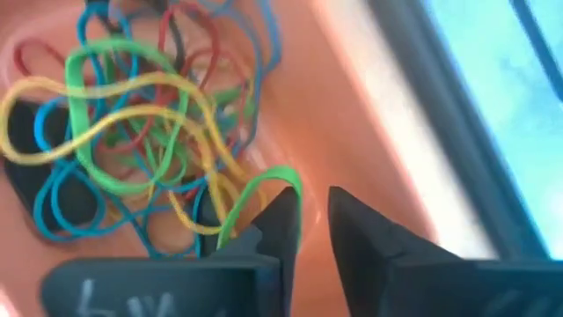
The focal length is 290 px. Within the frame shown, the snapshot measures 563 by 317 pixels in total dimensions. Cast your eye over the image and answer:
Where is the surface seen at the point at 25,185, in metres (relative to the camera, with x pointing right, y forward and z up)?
(-0.105, 0.118, -0.012)

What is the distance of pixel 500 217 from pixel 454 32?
0.408ft

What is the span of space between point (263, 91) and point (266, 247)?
104 mm

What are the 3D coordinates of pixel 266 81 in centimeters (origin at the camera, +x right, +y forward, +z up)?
(-0.7, 14.5, 3.8)

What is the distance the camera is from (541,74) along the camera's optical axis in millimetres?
203

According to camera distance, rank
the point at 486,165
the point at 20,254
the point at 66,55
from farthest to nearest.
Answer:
the point at 486,165 → the point at 66,55 → the point at 20,254

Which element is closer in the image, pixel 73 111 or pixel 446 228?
pixel 73 111

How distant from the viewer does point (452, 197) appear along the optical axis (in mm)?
189

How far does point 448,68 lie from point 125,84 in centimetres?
18.1

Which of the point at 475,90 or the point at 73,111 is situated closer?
the point at 73,111

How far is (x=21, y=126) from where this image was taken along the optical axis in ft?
0.393

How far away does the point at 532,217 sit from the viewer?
0.192 metres

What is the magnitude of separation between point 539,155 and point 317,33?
0.201 meters

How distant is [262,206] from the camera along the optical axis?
155mm

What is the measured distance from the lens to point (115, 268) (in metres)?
0.034

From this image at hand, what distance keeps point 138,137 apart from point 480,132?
0.201m

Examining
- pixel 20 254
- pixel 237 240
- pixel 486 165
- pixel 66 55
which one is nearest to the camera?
pixel 237 240

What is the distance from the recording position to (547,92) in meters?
0.204

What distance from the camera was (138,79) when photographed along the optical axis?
120 millimetres

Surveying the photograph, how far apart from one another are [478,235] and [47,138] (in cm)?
25.2

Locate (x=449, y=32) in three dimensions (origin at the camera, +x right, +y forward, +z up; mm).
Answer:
(109, 181, 80)

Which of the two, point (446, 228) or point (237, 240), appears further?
point (446, 228)

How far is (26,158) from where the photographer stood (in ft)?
0.382
